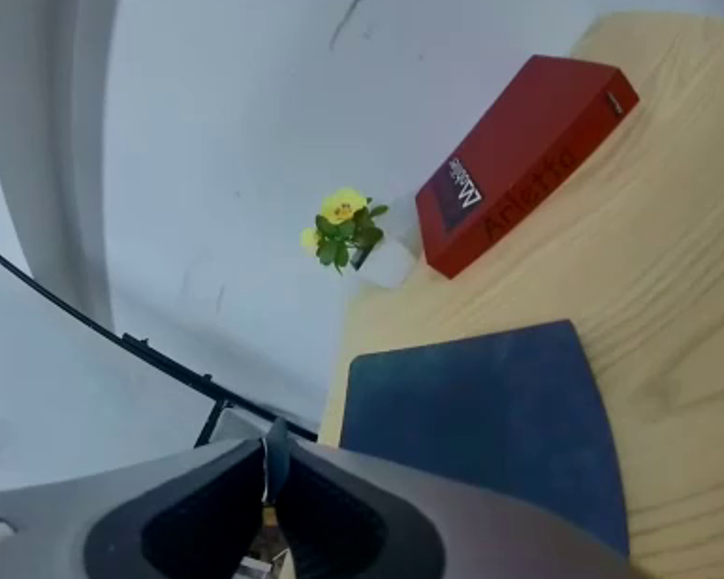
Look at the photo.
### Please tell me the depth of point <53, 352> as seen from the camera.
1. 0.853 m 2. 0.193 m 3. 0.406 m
3.

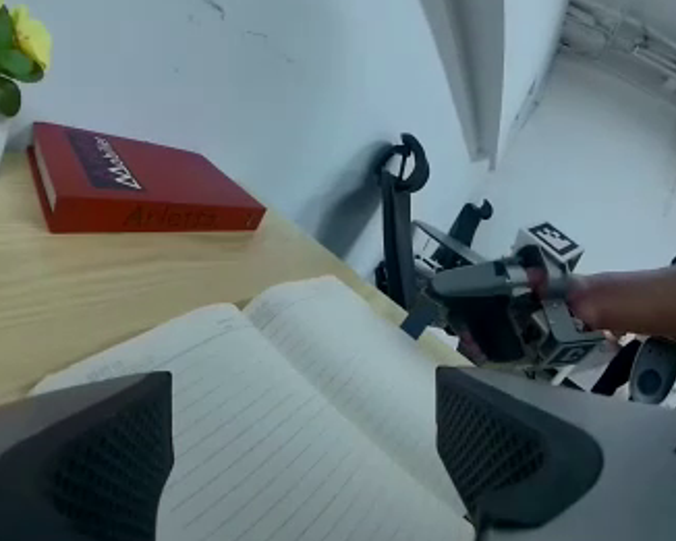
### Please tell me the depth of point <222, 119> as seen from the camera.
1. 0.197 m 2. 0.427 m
2.

